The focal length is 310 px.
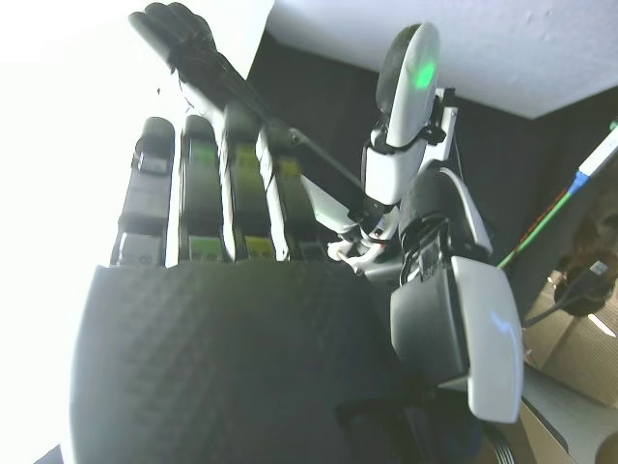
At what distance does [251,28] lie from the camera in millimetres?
392

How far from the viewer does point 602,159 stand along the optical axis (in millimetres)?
311
